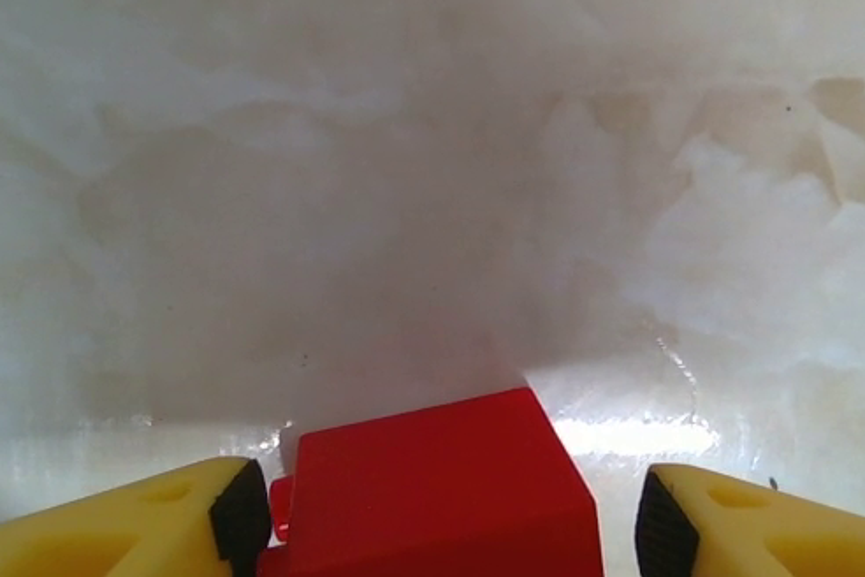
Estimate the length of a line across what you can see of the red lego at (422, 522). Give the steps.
Physical span: about 3.8 cm
Edge pixels: (289, 522), (596, 522)
Apparent span = 596 - 289 = 307 px
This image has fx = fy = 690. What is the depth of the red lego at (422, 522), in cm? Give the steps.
Depth = focal length * physical span / apparent span = 690 * 3.8 / 307 = 8.5 cm
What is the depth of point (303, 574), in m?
0.08
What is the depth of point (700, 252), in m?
0.11
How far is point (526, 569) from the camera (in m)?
0.08
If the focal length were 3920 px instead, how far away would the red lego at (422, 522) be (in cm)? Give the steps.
Depth = focal length * physical span / apparent span = 3920 * 3.8 / 307 = 48.5 cm
